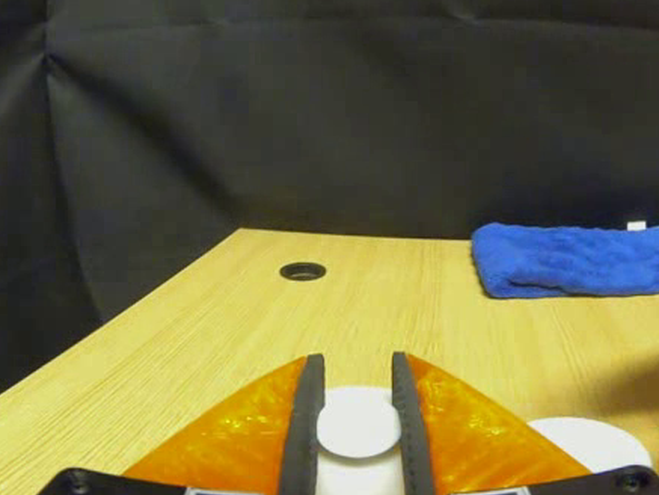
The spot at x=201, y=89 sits 59.6 centimetres from the camera.
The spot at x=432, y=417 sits 11.6 centimetres from the camera.
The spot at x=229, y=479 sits 9.1 centimetres from the camera.
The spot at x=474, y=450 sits 10.0 centimetres from the camera.
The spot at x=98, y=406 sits 29.6 centimetres from the camera.
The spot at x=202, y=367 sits 37.0 centimetres from the camera.
